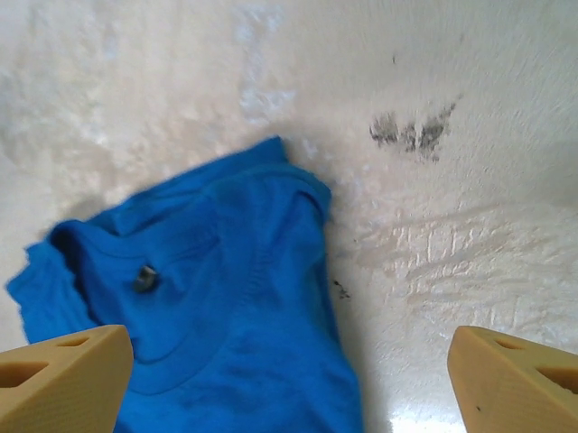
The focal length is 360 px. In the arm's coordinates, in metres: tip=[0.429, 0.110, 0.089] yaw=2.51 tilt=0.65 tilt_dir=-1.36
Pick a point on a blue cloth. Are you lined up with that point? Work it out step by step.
Blue cloth: at (233, 331)
Spot straight below the gripper: (369, 284)
Offset right in the picture ≈ -0.052 m
Offset up in the picture ≈ -0.021 m
Picture right, in the arm's axes = (cos(yaw), sin(yaw)) = (cos(2.51), sin(2.51)) = (-0.807, 0.590)
Picture up, in the arm's axes = (-sin(yaw), cos(yaw)) = (-0.590, -0.807)
Move = offset right × picture right + offset up × picture up = -0.052 × (-0.807, 0.590) + (-0.021) × (-0.590, -0.807) = (0.054, -0.014) m
Goal = tip + move = (0.429, 0.110) + (0.054, -0.014) = (0.483, 0.096) m
Distance to move = √(0.054² + (-0.014)²) = 0.056 m
Lined up (within 0.02 m)? 0.056 ≥ 0.02, so no
